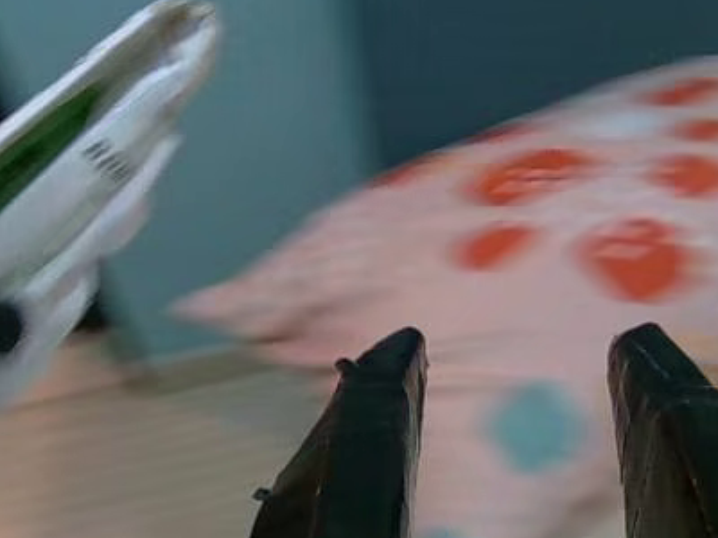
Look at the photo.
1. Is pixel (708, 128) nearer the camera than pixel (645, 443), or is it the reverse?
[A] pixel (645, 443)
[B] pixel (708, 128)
A
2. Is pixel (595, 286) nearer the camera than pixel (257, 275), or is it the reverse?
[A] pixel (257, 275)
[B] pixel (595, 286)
B
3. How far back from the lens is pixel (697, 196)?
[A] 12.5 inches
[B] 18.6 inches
B
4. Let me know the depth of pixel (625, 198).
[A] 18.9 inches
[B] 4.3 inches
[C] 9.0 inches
A
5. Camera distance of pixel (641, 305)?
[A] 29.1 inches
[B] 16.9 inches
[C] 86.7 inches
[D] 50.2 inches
B
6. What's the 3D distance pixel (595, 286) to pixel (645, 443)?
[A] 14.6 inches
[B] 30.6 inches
A
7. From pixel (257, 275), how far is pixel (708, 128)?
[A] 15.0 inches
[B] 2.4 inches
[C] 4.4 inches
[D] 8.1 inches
A
